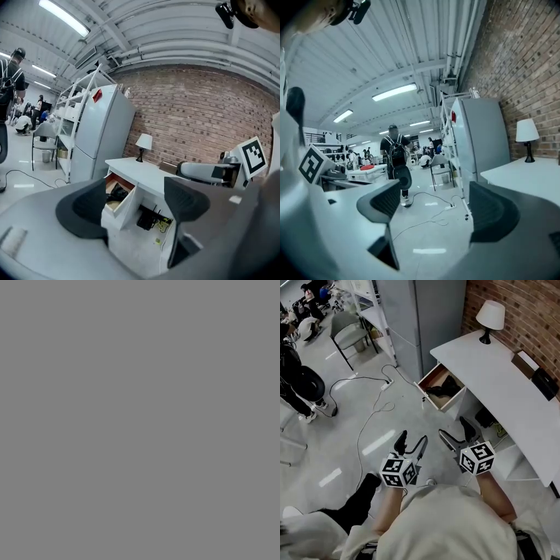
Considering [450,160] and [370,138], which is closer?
[450,160]

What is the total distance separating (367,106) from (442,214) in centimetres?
377.7

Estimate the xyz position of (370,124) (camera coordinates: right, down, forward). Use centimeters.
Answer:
(-260.3, -79.2, 401.9)

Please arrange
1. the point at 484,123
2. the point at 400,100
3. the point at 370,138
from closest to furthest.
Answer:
1. the point at 484,123
2. the point at 400,100
3. the point at 370,138

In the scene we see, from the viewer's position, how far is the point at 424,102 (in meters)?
3.240

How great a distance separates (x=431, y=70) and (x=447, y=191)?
2.961m

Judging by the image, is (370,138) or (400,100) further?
(370,138)

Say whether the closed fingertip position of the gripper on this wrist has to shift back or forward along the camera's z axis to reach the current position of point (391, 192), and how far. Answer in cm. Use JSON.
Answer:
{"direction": "back", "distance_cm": 3.2}

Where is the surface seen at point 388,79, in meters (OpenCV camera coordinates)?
(-0.800, -1.427, 1.675)

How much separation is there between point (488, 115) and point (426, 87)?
2279mm

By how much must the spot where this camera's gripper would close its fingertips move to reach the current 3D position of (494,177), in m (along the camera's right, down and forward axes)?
(0.501, 0.216, 0.299)

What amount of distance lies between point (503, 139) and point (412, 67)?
2089mm

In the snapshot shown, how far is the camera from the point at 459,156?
3.794 ft

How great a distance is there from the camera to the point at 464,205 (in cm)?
100.0

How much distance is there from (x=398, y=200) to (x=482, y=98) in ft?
3.707

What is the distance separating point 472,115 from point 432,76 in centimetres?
196.1

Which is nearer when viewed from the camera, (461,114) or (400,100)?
(461,114)

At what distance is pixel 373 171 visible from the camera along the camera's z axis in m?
1.577

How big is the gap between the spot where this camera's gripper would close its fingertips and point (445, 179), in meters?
2.235

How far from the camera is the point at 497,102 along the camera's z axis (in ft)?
2.273

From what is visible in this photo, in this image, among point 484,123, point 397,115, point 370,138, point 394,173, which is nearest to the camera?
point 484,123

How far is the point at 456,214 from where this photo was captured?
869 millimetres

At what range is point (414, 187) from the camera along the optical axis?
2113 millimetres

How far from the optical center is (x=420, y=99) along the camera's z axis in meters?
3.075

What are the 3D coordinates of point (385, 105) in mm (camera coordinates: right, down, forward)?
(-1367, -1327, 3011)

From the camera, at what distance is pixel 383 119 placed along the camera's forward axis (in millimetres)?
3816

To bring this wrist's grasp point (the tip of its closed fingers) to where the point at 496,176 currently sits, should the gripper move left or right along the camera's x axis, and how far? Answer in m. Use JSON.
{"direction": "right", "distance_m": 0.515}
